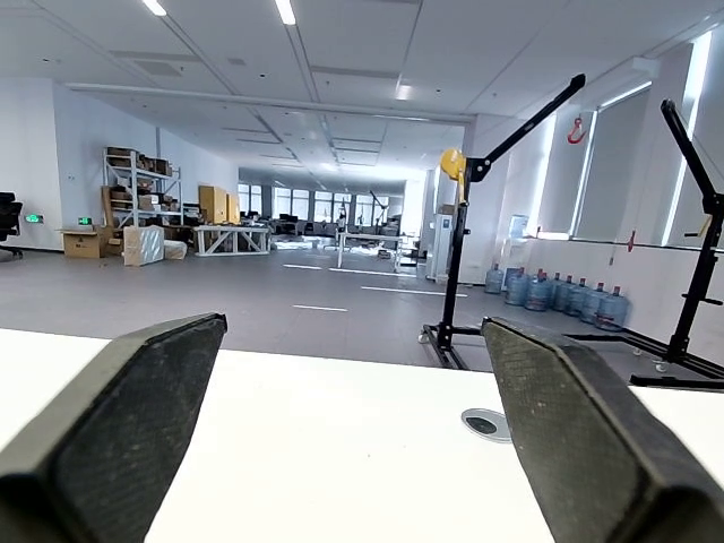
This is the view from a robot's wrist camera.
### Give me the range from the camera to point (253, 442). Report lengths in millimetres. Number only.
288

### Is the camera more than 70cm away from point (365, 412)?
No.

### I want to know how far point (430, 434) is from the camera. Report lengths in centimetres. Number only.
32

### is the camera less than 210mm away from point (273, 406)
No.

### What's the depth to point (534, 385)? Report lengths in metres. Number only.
0.07

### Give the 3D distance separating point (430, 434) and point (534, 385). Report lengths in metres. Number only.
0.27

